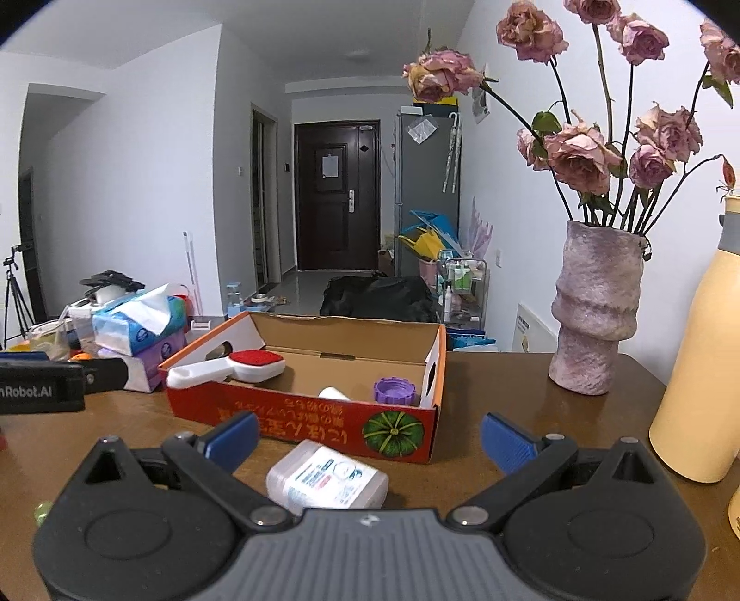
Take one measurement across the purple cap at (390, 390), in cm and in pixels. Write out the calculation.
Actual size ≈ 5.2 cm
Opposite edges: (374, 389), (416, 392)
Apparent size = √((416 - 374)² + (392 - 389)²) = 42 px
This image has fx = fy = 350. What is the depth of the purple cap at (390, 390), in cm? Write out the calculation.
Depth = focal length × actual size / apparent size = 350 × 5.2 / 42 = 43.3 cm
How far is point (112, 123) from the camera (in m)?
2.059
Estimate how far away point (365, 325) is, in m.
0.532
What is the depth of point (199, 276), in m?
2.634
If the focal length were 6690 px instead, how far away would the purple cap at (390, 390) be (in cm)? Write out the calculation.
Depth = focal length × actual size / apparent size = 6690 × 5.2 / 42 = 828.3 cm
